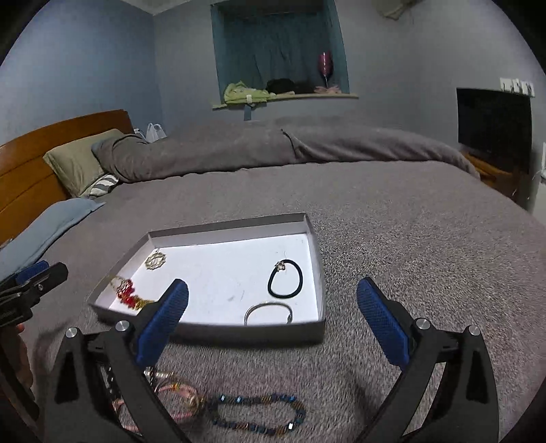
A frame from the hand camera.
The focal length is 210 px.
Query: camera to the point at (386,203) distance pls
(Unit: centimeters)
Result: about 37.7 centimeters
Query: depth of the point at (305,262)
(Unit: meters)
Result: about 0.264 meters
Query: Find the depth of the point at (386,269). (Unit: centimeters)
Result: about 21.9 centimeters
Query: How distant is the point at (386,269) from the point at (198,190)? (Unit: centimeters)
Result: about 55.3 centimeters
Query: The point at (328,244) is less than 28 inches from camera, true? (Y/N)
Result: Y
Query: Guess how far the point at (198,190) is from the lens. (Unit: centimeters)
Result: about 61.1 centimeters
